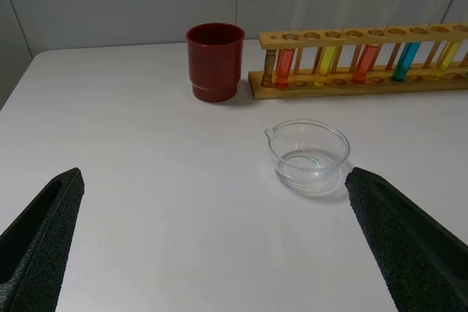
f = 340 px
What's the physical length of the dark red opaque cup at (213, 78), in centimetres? Roughly 11.5 cm.
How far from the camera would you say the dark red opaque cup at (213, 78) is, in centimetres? I'd estimate 48.9 cm.
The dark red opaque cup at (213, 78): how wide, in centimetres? My estimate is 7.4 cm.
